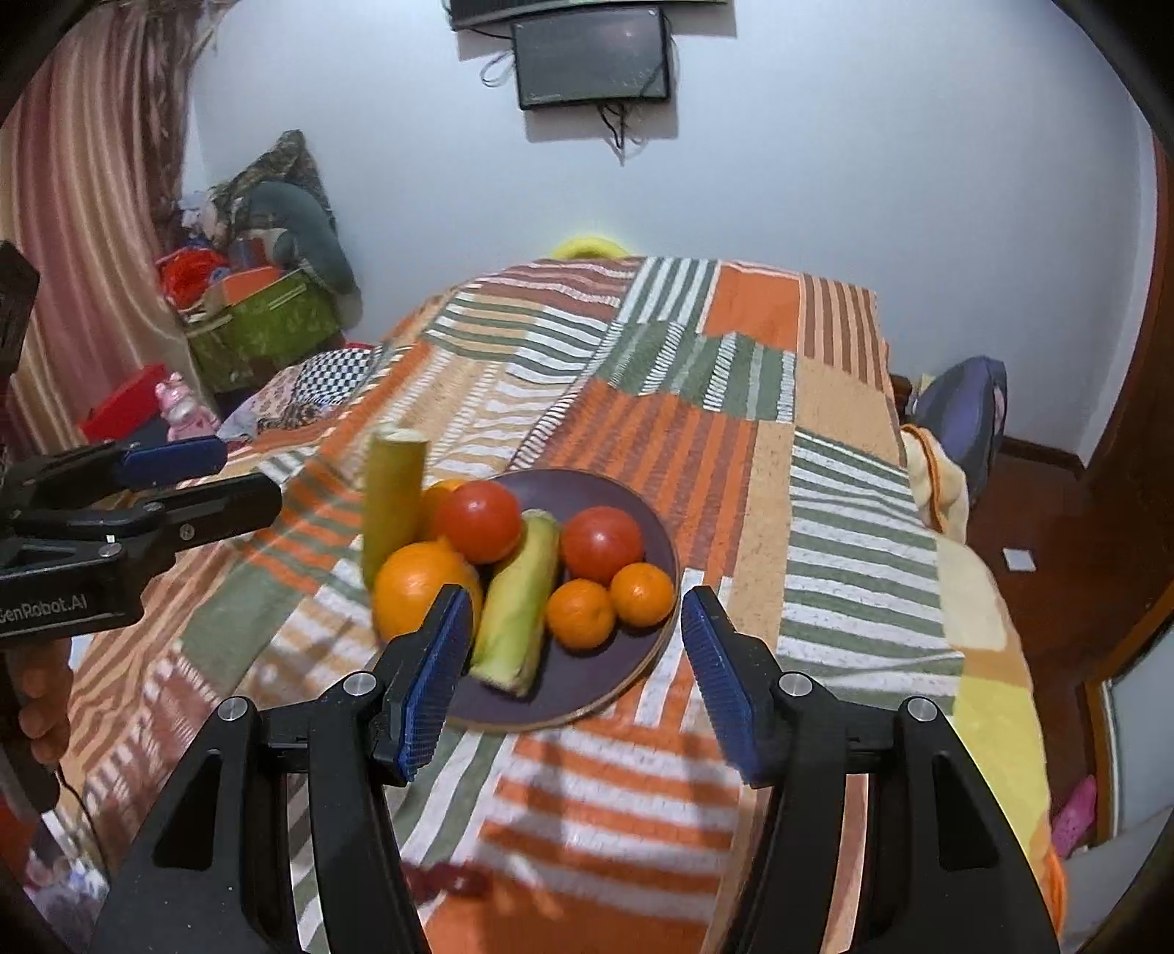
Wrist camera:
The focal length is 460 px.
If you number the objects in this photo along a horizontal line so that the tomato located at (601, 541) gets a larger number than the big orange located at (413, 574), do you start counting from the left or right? Left.
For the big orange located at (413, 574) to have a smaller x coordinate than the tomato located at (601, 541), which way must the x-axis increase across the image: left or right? Right.
